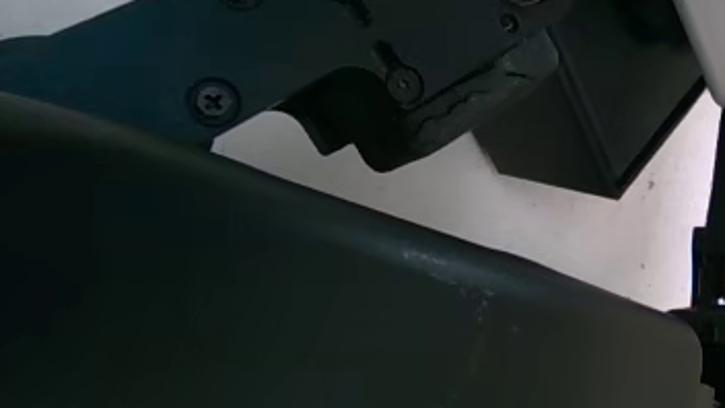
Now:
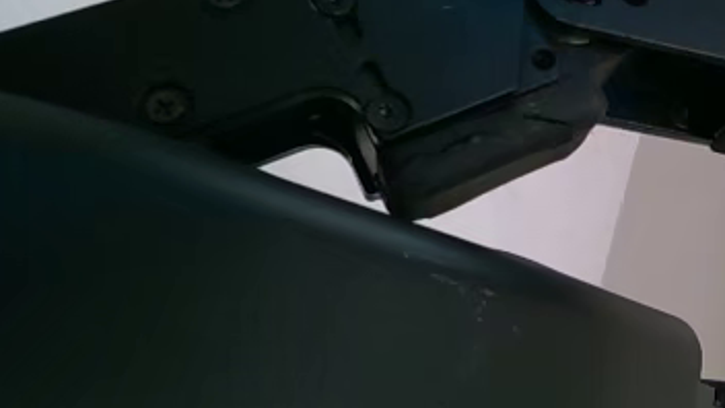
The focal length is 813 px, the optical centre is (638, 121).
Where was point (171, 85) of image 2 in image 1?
on the gripper
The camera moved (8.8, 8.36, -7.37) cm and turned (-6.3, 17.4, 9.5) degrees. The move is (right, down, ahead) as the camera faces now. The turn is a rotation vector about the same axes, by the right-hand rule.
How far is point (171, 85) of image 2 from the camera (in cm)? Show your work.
In image 1: it moves with the camera, so can't triangulate
Depth by eye ≈ 7.2 cm
